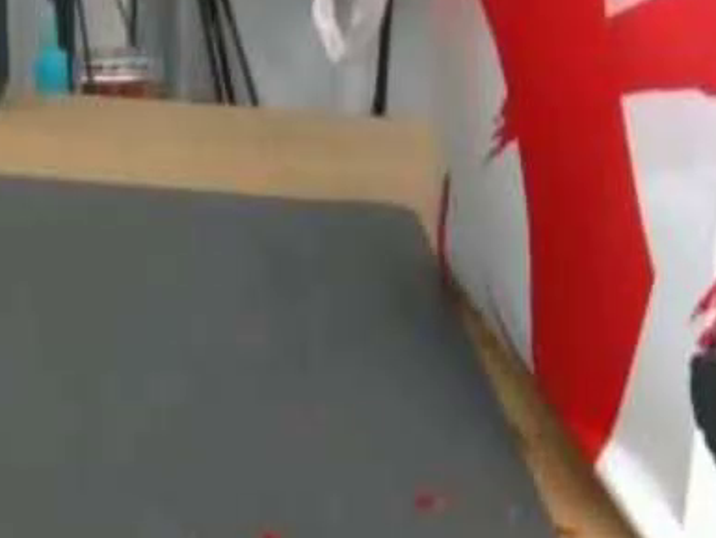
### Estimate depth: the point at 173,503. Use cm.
33.3 centimeters.

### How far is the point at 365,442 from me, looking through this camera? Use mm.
It's 386 millimeters away.

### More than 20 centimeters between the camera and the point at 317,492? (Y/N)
Y

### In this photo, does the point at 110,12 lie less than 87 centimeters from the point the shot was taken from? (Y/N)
N

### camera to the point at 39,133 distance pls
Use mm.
I'd estimate 741 millimeters.

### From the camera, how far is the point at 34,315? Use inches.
It's 17.7 inches away.

